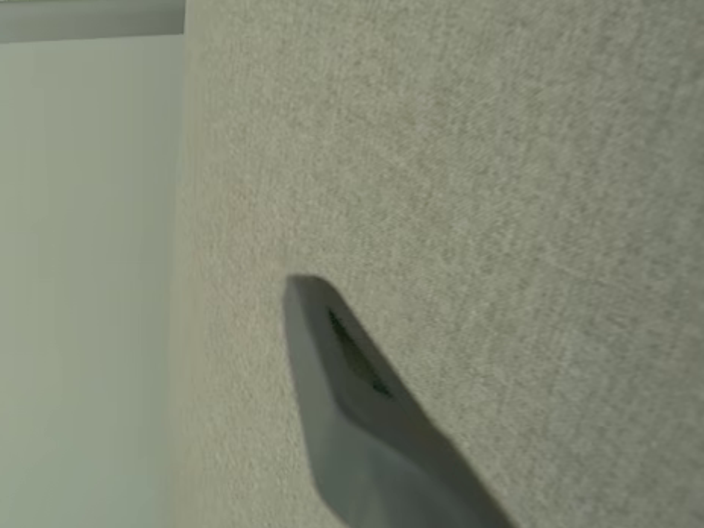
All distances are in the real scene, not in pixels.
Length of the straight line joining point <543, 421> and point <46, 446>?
Roughly 34.7 inches.
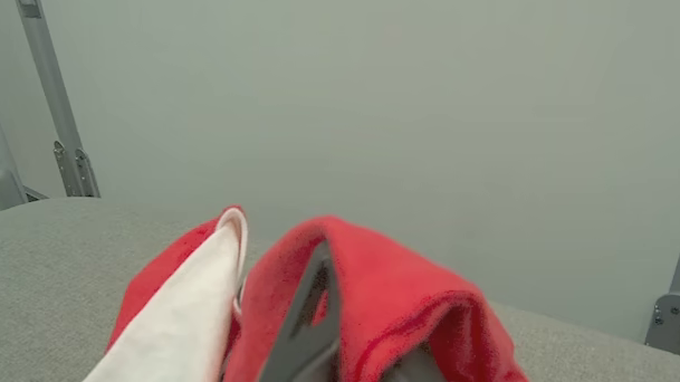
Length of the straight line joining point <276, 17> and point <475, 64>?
Roughly 10.0 inches.
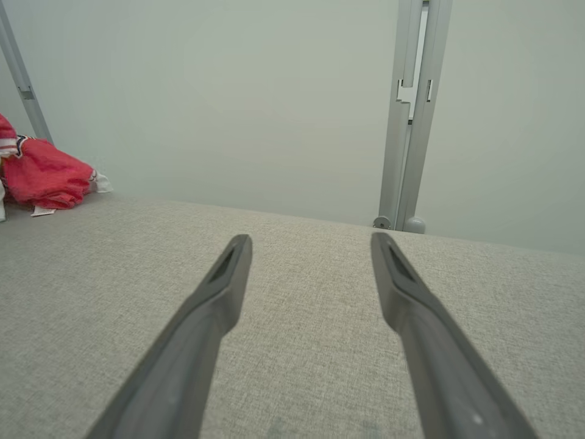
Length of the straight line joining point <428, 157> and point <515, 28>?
Roughly 9.0 inches.
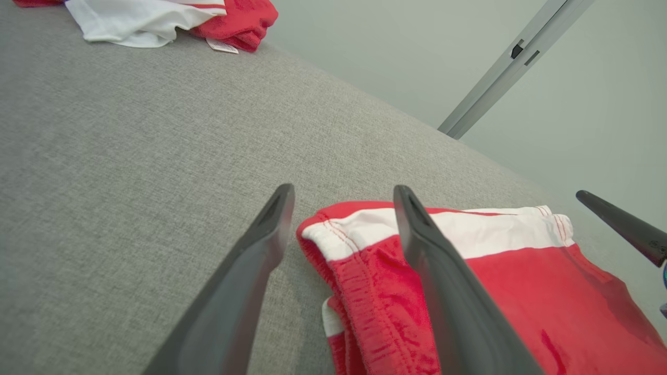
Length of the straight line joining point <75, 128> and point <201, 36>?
Roughly 6.3 inches.
